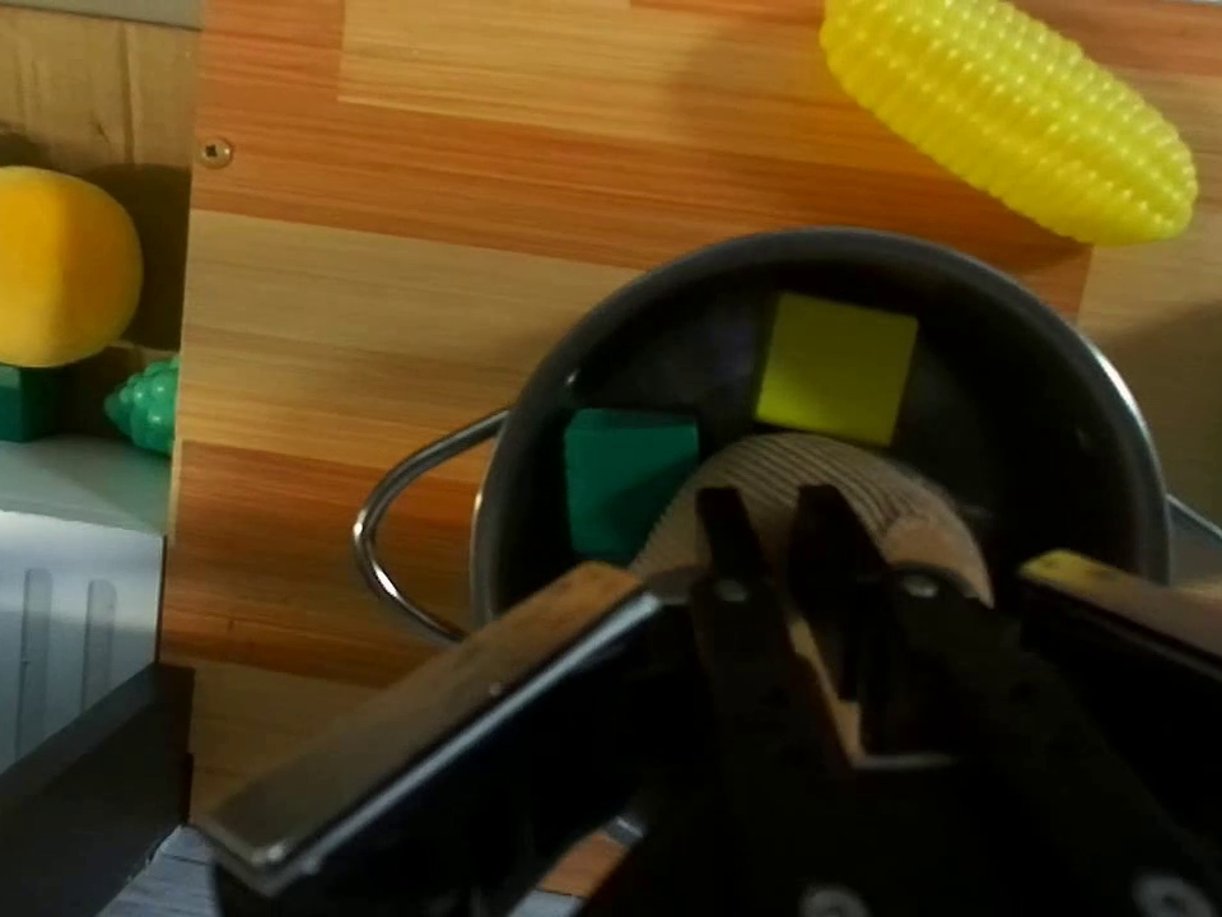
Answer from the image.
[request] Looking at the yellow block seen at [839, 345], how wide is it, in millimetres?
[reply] 29mm.
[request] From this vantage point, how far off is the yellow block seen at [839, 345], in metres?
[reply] 0.193m.
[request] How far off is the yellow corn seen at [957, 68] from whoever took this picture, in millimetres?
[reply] 192mm.
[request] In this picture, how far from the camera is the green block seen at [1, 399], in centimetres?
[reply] 33.9cm.
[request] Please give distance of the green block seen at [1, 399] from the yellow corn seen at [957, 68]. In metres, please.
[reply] 0.335m.
